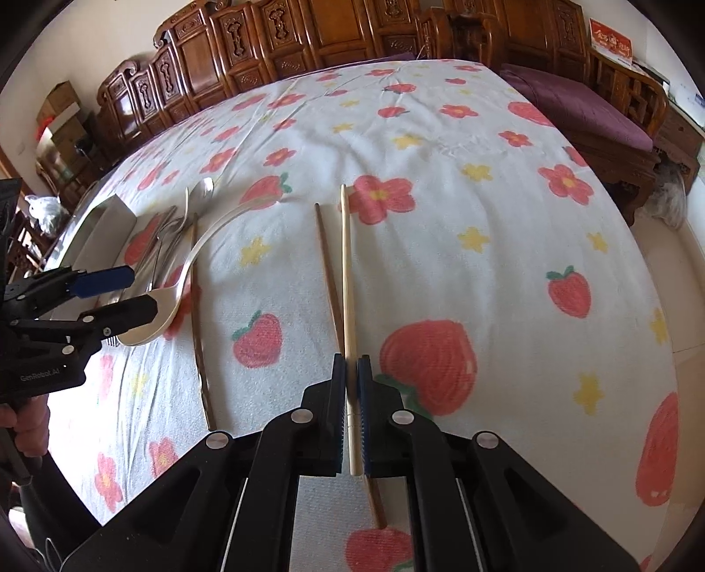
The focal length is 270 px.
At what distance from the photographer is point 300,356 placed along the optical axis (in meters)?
0.142

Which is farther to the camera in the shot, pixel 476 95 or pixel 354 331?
pixel 476 95

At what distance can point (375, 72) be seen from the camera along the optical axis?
1.222 ft

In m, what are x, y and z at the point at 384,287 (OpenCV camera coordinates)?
(0.019, -0.006, 0.152)

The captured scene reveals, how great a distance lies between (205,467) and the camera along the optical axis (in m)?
0.054

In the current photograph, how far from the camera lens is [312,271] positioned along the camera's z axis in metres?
0.168

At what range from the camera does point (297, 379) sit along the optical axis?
0.136m

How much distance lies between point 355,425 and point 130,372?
19.1 centimetres

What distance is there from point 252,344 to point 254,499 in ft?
0.369

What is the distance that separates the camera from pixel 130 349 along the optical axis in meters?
0.173

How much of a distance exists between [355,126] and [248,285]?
0.695 ft

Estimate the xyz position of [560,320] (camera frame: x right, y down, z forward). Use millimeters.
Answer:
(117, 13, 118)

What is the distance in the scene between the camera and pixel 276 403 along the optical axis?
0.132m

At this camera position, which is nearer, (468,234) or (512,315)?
(512,315)

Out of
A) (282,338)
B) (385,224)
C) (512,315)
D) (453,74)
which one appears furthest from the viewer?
(453,74)

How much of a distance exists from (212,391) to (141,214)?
319 millimetres

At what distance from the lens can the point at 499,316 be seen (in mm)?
129
